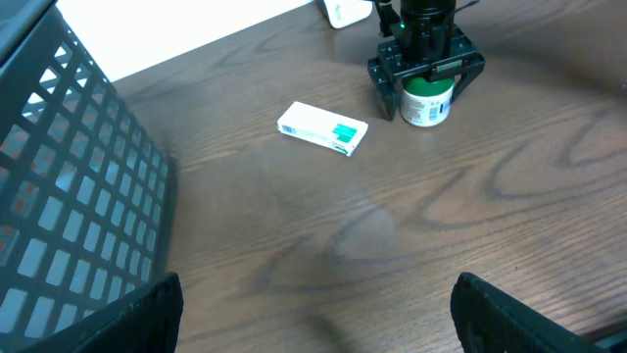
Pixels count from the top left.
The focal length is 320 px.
- Current distance from fingertips to the green lid in mm? Use a full sentence.
- The Euclidean distance from the gripper fingertips to the green lid is 360 mm.
- Is the grey basket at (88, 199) positioned less than 400 mm from the arm's fingertips?
- yes
